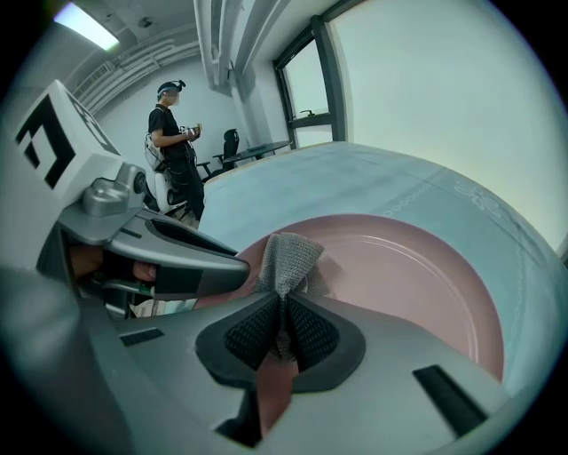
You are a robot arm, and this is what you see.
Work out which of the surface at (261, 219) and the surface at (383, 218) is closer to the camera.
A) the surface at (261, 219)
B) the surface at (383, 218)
B)
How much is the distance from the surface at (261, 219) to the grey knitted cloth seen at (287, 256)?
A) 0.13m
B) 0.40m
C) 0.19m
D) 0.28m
A)
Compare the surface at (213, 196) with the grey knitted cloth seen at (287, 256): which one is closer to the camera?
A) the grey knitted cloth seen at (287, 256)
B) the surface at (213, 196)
A)
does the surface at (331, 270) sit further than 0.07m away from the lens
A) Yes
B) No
A)
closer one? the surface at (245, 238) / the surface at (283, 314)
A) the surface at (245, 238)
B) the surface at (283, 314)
B)
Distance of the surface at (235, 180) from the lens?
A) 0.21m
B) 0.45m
B)
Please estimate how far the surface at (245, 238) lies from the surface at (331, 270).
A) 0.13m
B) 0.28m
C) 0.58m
A)
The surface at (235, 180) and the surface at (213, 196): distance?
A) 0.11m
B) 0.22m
A)
